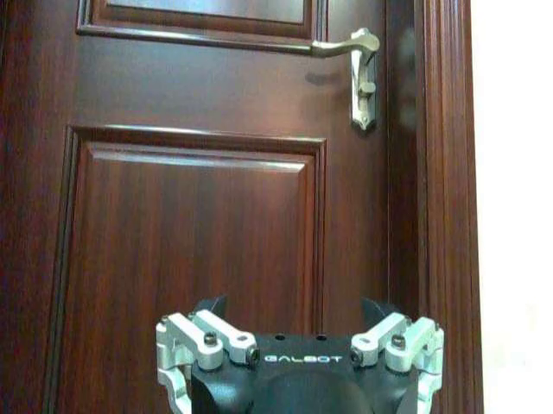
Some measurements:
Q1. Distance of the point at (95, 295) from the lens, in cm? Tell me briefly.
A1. It's about 46.7 cm away.

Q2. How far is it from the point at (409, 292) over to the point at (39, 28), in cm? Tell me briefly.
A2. Around 71.0 cm.

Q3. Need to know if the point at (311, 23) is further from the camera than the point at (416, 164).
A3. Yes

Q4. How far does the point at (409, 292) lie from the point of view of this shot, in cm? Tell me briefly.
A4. Close to 42.8 cm.

